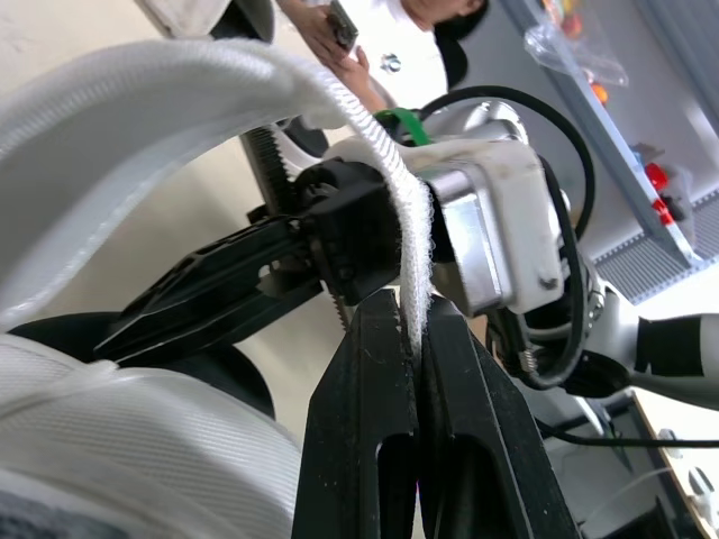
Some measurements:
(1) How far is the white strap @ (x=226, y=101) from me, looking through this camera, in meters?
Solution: 0.086 meters
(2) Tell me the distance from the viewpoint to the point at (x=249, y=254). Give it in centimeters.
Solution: 14.1 centimeters
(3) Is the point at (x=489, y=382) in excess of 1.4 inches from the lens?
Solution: yes
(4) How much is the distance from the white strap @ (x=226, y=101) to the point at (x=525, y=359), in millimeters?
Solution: 118 millimeters
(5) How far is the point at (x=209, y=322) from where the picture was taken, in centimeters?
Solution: 13.2 centimeters
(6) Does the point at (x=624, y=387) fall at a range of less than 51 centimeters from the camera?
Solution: yes
